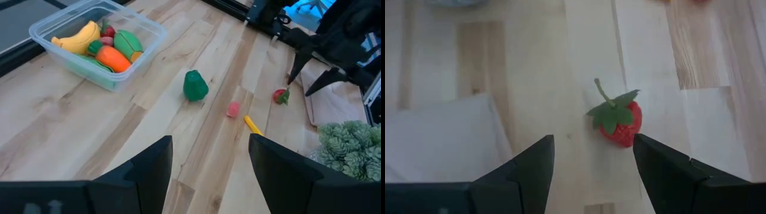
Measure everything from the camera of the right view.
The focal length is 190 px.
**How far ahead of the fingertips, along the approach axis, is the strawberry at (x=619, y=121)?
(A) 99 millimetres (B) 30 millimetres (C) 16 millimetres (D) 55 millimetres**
B

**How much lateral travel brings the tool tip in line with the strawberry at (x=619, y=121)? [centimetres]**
Right 2.0 centimetres.

